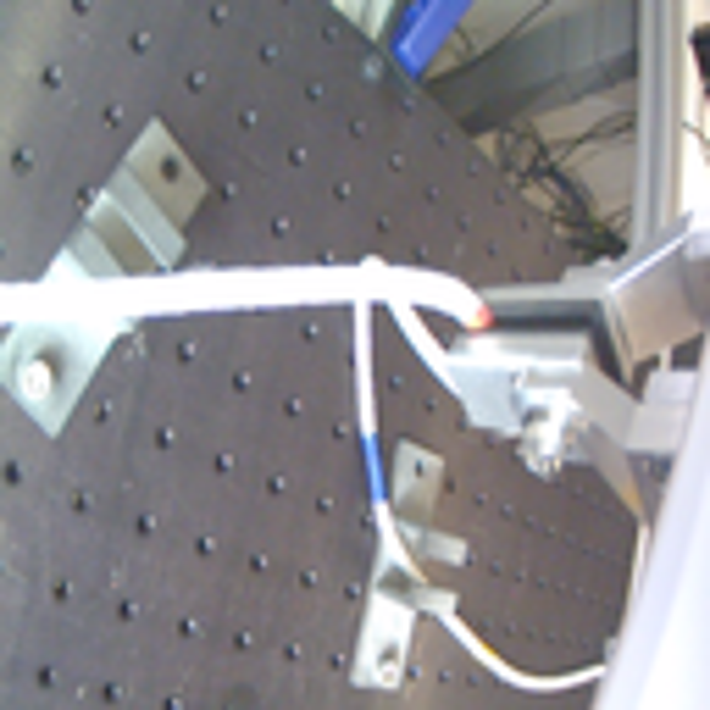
Prompt: From the point at (490, 646), how far is the point at (563, 74)? (in centimetres)
Response: 77.1

Prompt: What's the range from the camera to the point at (490, 646)? (in centimetres)
Response: 31.6

Prompt: Quick one: the point at (507, 163) or the point at (379, 396), which is farther out from the camera?
Response: point at (507, 163)

Prompt: Estimate the real-world distance between the point at (413, 80) and the point at (169, 185). (in centimetres)
Response: 13.7

Prompt: depth of the point at (169, 185)
(in centimetres)
Response: 20.2

Prompt: Between the point at (413, 80) and the point at (563, 74), how much farther out is the latter? (in centimetres)
Response: 58.8

Prompt: From where this photo was taken, how far away is the point at (402, 208)? (in centimetres)
Response: 27.3

